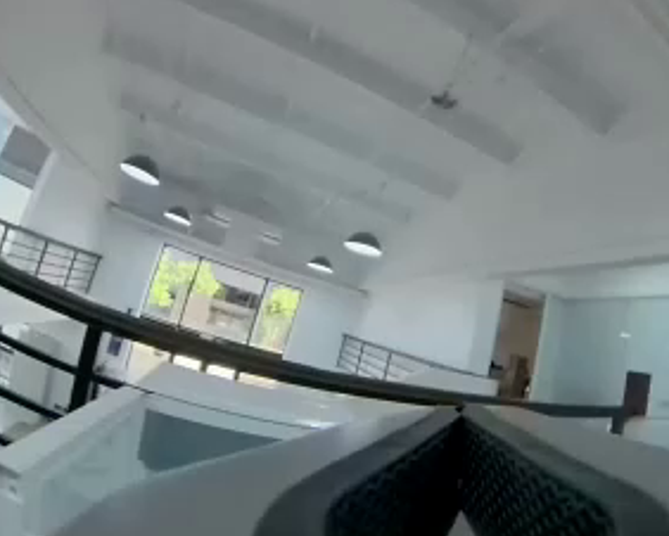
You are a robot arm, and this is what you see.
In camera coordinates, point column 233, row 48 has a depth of 4.07 meters.
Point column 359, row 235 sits 5.20 meters from the camera.
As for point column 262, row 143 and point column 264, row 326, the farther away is point column 264, row 326.
